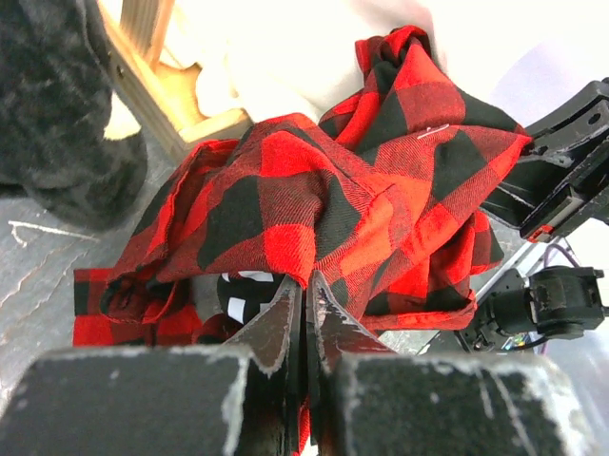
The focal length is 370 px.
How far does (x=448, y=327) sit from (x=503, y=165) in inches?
5.49

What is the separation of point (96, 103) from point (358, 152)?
0.207 meters

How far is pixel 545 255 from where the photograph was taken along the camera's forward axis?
0.686 m

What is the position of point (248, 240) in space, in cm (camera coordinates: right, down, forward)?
(-2.3, 0.5, 14.0)

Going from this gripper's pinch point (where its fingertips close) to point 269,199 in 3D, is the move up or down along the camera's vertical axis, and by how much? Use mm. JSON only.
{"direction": "up", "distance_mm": 30}

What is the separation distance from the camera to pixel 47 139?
0.259m

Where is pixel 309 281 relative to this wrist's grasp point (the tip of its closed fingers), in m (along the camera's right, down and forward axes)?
(0.002, -0.001, -0.023)

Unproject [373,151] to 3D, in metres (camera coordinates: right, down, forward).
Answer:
(0.035, -0.042, 0.207)

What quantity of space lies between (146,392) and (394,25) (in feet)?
1.087

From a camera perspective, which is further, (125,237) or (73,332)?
(125,237)

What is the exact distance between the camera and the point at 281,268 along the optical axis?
127mm

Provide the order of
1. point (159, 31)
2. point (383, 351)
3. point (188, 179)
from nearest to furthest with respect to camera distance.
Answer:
point (383, 351) < point (188, 179) < point (159, 31)

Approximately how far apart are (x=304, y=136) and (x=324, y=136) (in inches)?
0.50

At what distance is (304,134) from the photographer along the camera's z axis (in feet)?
0.602

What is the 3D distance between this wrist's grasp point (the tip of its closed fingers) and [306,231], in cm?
2.3

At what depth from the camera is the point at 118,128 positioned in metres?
0.305

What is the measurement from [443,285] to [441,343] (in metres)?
0.221

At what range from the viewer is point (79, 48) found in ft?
0.865

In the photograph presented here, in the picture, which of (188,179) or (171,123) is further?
(171,123)

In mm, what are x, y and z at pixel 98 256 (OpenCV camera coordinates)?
(-194, 26, 338)

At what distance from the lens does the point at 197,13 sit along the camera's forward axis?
371 mm

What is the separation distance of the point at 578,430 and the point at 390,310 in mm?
274

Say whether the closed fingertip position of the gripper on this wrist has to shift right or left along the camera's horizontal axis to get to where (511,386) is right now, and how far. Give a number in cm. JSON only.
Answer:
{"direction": "right", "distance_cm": 2.0}

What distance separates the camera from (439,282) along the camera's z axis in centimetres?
32.0

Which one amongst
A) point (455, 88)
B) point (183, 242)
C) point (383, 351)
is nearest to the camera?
point (383, 351)

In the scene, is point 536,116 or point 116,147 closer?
point 116,147

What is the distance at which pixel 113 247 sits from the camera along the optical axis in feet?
1.136
